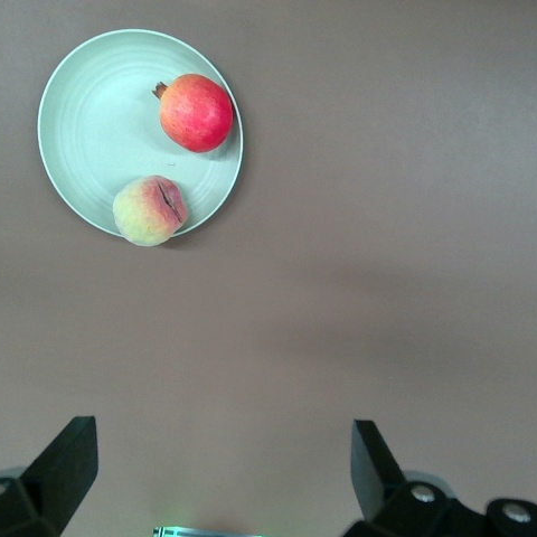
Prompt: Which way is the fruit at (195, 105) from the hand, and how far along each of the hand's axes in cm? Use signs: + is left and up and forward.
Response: (4.8, 19.1, 29.0)

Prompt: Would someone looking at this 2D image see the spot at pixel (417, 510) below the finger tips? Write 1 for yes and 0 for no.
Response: 1

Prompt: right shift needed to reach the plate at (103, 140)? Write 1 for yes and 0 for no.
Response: 0

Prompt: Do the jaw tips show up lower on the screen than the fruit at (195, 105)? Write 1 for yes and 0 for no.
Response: 1

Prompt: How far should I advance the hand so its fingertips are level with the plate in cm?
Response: 35.4

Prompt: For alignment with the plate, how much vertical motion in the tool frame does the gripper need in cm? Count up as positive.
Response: 16.9

